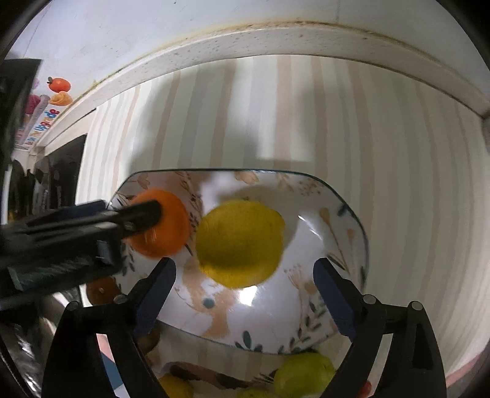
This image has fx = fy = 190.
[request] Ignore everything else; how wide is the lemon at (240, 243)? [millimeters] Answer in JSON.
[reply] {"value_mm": 55}
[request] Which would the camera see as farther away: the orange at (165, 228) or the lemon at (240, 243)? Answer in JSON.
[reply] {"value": "orange"}
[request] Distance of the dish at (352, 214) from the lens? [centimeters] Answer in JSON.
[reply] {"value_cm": 12.0}
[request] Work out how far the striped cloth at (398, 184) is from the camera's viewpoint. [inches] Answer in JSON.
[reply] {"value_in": 5.3}
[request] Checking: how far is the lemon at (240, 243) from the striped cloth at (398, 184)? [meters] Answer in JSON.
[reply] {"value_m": 0.156}
